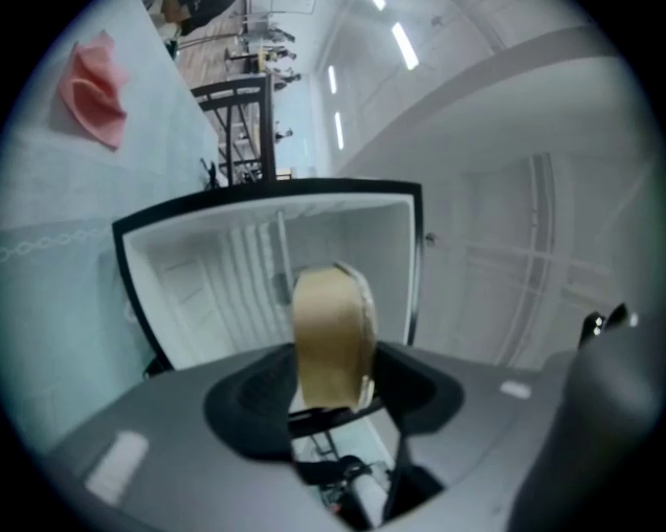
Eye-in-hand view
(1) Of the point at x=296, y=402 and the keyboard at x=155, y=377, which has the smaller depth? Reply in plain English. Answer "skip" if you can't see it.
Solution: skip
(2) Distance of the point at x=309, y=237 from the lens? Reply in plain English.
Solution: Around 15.0 inches.
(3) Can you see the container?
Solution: Yes.
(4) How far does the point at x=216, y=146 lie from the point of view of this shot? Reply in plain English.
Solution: I'd say 19.3 inches.
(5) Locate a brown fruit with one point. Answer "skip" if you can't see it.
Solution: skip
